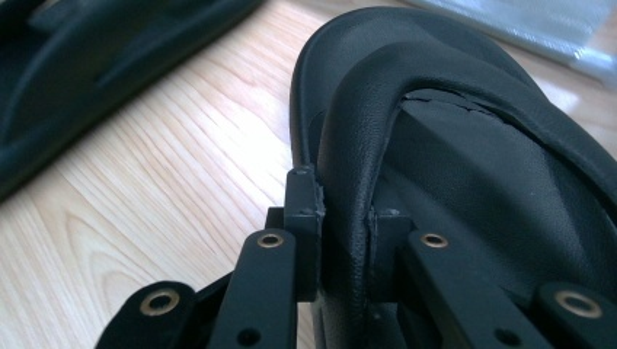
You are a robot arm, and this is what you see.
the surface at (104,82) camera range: 18 cm
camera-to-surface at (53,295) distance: 15 cm
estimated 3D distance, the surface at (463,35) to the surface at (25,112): 24 cm
